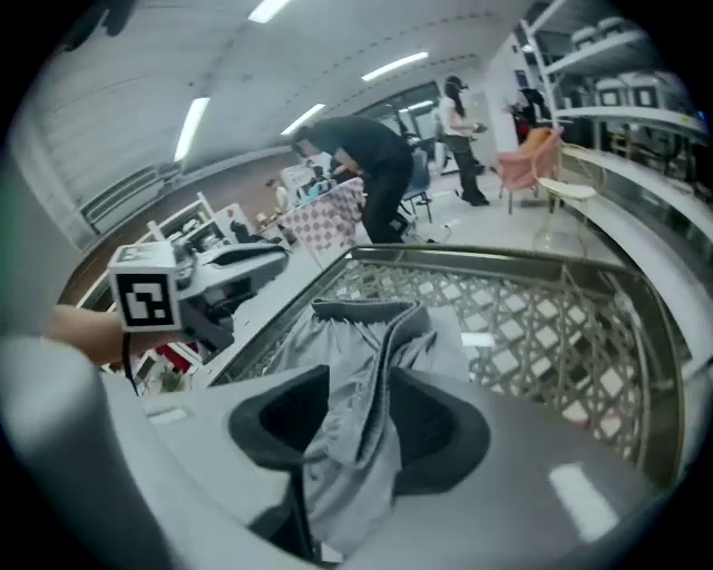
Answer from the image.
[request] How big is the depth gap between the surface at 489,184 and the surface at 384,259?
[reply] 1853 mm.
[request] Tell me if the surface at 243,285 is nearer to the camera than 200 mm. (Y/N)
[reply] Y.
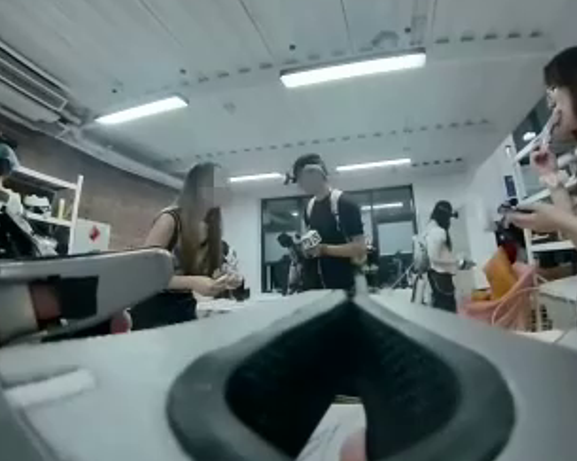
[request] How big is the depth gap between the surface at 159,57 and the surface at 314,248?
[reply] 629 mm.
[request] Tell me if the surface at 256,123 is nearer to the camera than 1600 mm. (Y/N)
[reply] N.
